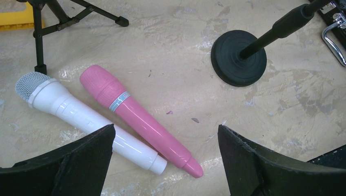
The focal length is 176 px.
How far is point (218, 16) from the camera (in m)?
0.347
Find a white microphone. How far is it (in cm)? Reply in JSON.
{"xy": [81, 118], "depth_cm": 23.9}
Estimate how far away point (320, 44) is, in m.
0.383
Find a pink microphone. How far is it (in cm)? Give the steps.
Location: (139, 118)
Edge pixels: (86, 69), (194, 177)
Apparent size = sqrt((194 - 86)**2 + (177 - 69)**2) = 153 px
Real size ~ 22.8 cm
Distance = focal length * real size / apparent size = 176 * 22.8 / 153 = 26.2 cm
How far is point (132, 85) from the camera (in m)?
0.296
